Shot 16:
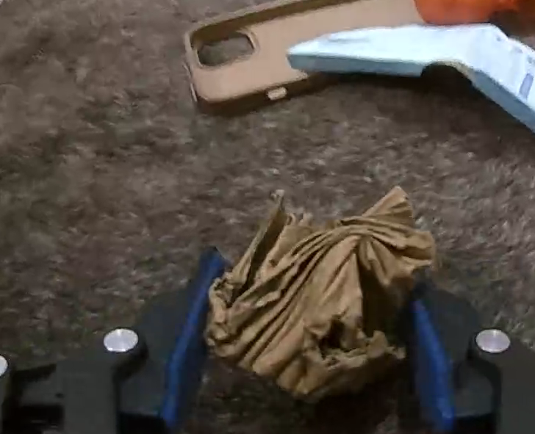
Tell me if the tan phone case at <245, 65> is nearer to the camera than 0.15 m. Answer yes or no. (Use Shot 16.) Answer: No
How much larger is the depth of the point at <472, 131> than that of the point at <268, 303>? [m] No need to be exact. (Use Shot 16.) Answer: Approx. 0.06 m
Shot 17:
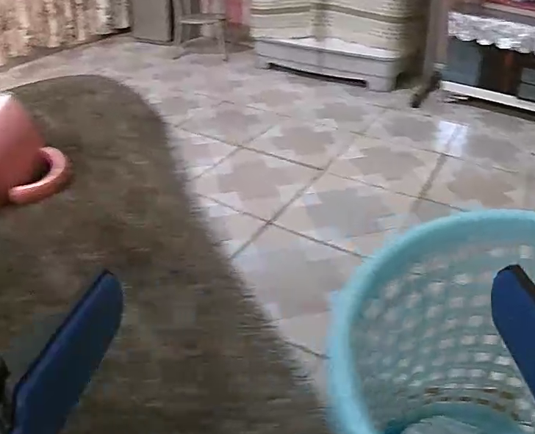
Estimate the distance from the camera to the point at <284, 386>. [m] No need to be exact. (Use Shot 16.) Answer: Approx. 0.10 m
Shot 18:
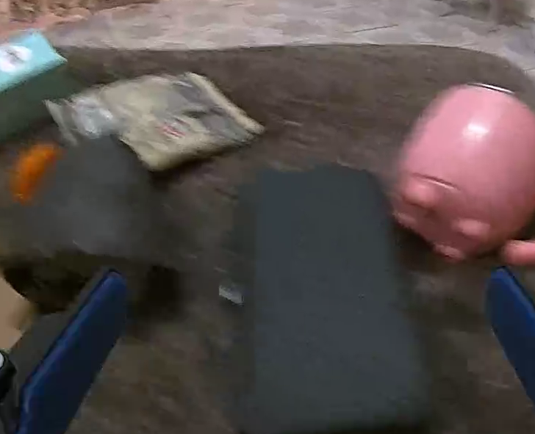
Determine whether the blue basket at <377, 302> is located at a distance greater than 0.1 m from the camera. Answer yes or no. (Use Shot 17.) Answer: Yes
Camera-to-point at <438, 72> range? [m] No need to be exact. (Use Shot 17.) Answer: Approx. 1.96 m
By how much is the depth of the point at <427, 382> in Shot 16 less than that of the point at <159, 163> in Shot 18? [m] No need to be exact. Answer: 0.19 m
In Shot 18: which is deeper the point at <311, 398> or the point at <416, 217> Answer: The point at <416, 217>
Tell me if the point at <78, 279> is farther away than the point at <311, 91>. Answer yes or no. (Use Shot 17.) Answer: No
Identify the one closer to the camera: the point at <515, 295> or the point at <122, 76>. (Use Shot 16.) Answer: The point at <515, 295>
